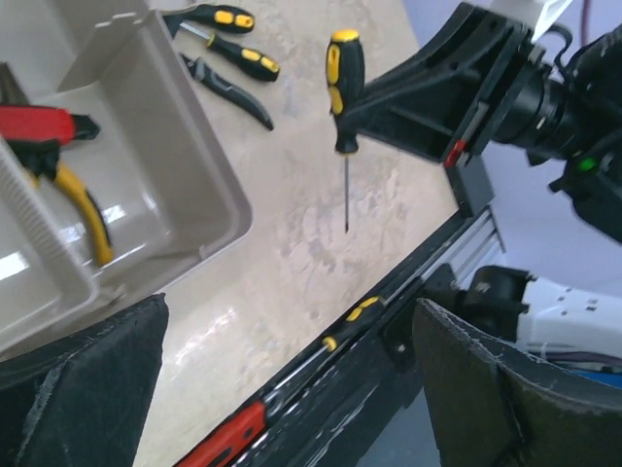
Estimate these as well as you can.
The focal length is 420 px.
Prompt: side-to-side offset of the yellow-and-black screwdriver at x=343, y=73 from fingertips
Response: right by 28 millimeters

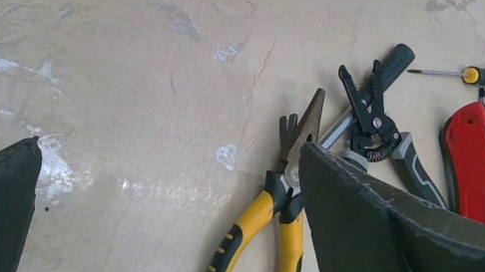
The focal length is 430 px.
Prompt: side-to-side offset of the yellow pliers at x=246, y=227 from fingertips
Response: right by 39 millimeters

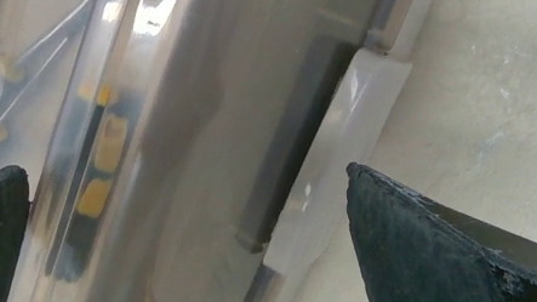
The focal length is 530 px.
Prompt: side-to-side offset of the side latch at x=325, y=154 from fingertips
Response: right by 47 millimeters

